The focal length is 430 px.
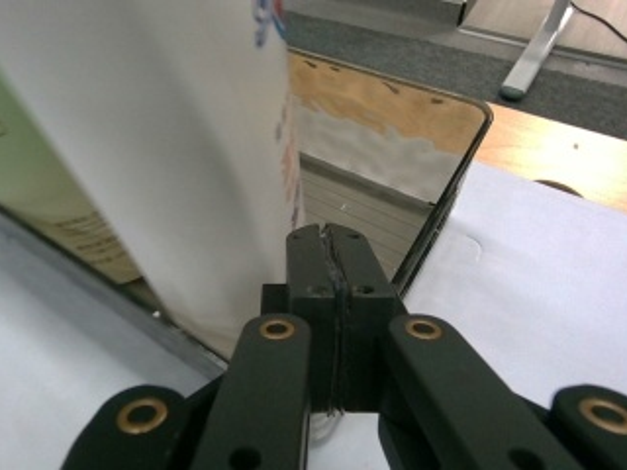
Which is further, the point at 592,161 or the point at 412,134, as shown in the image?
the point at 592,161

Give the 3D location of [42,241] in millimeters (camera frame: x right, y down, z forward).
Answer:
(-106, 3, 158)

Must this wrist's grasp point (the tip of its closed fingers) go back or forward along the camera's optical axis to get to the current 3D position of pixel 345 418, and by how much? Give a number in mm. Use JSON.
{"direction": "forward", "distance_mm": 77}

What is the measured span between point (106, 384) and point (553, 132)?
0.32 m

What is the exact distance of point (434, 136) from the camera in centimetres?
21.7

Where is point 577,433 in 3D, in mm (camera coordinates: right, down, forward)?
(33, 25, 55)

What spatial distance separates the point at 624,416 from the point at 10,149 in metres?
0.18

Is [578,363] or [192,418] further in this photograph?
[578,363]

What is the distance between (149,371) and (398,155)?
0.17 metres

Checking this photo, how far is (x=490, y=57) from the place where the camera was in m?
1.35

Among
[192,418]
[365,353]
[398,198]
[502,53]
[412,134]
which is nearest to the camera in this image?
[192,418]

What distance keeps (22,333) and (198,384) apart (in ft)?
0.34

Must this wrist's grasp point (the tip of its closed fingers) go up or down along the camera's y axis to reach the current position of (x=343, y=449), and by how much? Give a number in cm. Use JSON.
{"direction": "down", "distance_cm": 8.5}

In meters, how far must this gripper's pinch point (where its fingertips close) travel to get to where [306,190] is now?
0.16

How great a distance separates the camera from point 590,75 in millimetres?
1254

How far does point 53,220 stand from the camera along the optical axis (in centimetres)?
17.3

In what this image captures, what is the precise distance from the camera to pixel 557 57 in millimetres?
1308

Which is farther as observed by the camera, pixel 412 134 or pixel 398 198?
pixel 398 198

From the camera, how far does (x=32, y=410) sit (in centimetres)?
19.5

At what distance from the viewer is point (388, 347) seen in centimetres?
7.2

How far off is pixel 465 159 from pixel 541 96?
124.1cm

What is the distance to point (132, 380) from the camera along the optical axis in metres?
0.20

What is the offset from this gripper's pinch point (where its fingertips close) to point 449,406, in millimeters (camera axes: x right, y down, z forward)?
(16, 15, -57)

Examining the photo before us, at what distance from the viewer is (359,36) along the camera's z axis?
1.46m

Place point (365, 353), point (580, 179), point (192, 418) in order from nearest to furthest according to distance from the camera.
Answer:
point (192, 418) → point (365, 353) → point (580, 179)

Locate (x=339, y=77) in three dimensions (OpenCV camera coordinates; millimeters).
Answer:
(13, -81, 220)

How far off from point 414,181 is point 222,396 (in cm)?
21.1
